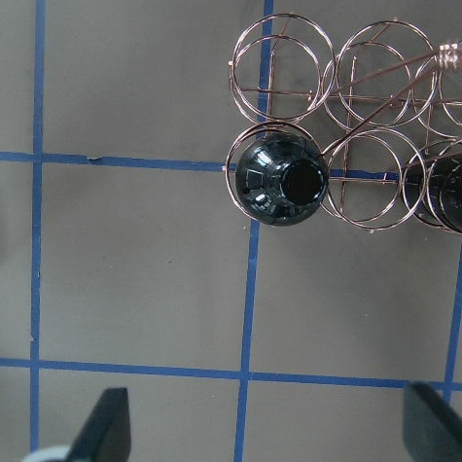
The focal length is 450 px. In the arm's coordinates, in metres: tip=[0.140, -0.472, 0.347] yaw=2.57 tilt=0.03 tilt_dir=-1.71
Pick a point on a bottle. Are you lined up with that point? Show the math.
Bottle: pixel (280, 169)
Where the gripper would land: (245, 259)
Gap right in the picture ≈ 0.016 m
Gap up in the picture ≈ 0.085 m
Picture right, in the arm's axes = (cos(yaw), sin(yaw)) = (cos(2.57), sin(2.57)) = (-0.841, 0.541)
Picture up, in the arm's axes = (-sin(yaw), cos(yaw)) = (-0.541, -0.841)
Move = gap right × picture right + gap up × picture up = 0.016 × (-0.841, 0.541) + 0.085 × (-0.541, -0.841) = (-0.059, -0.063) m
Target = tip + move = (0.140, -0.472) + (-0.059, -0.063) = (0.081, -0.535) m
Distance to move = √((-0.059)² + (-0.063)²) = 0.086 m
Lined up (within 0.02 m)? 0.086 ≥ 0.02, so no
